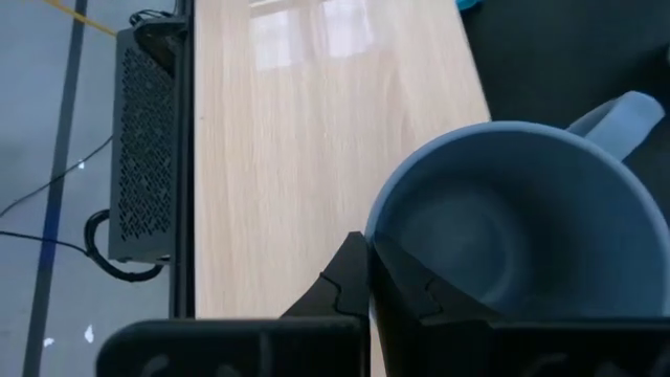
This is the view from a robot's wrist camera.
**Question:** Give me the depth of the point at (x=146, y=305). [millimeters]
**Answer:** 1184

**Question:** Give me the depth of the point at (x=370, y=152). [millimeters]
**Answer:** 213

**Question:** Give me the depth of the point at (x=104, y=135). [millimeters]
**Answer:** 1438

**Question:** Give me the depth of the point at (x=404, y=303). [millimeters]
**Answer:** 66

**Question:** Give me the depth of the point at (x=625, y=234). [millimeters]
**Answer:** 107

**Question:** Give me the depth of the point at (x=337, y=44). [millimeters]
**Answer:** 238

